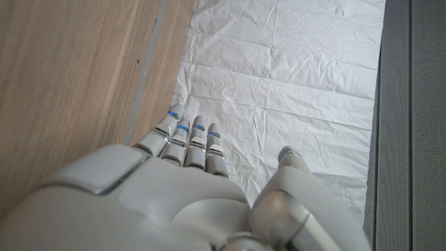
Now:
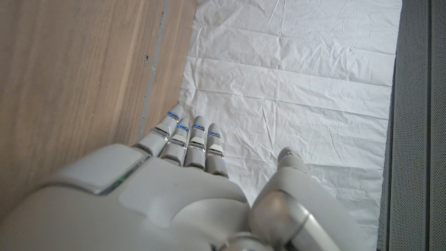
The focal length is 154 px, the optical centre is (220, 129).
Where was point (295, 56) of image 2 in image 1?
[285, 67]
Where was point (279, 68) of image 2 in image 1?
[270, 78]
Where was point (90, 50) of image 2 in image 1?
[80, 52]
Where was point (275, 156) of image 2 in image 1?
[265, 162]
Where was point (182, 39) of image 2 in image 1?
[176, 45]
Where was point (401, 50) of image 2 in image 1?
[385, 66]
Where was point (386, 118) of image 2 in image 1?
[369, 129]
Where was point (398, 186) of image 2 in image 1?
[383, 195]
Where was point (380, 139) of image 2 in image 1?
[364, 149]
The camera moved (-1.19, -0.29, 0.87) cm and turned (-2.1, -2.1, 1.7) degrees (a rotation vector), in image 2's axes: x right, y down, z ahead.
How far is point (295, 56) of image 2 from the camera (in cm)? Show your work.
Match in image 1: (285, 67)
Lens distortion: small, but non-square pixels can throw off triangulation
Depth: about 58.7 cm
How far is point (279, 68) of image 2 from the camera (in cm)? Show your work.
Match in image 1: (270, 78)
Lens distortion: small, but non-square pixels can throw off triangulation
Depth: about 57.8 cm
